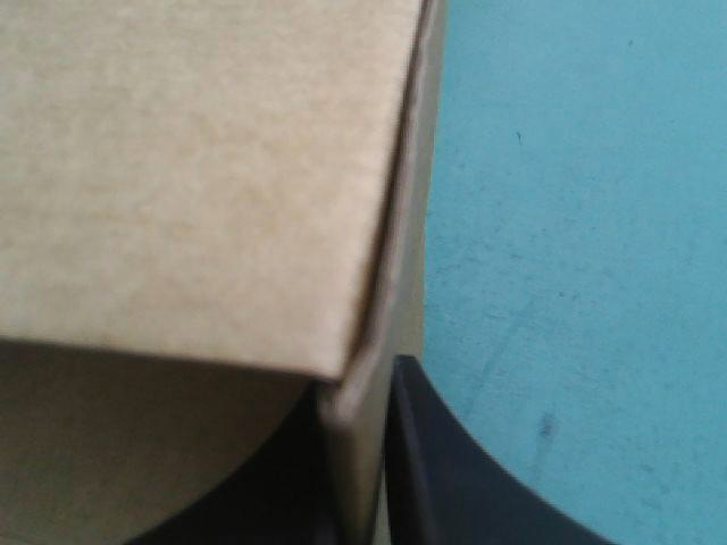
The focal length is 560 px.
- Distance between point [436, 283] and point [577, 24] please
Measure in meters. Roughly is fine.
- The distance from point [436, 283] to point [577, 24] is 0.18 m.
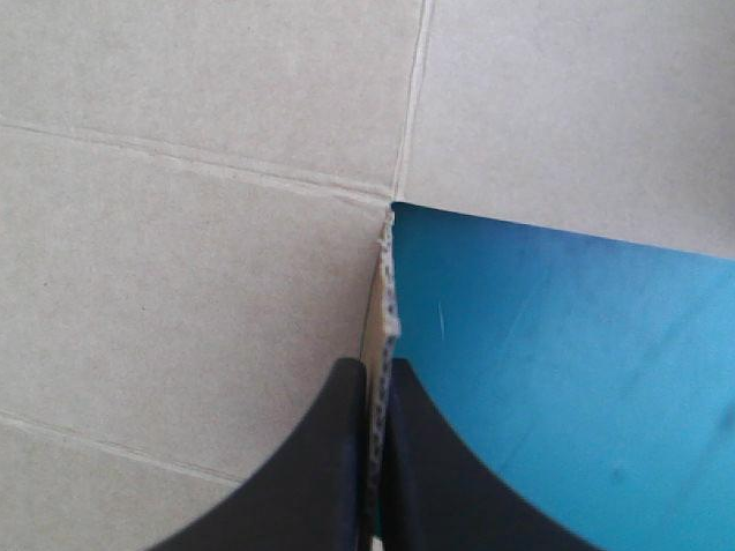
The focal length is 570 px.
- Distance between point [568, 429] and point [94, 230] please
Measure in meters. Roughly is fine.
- The distance from point [568, 429] to point [94, 230] is 0.18 m.
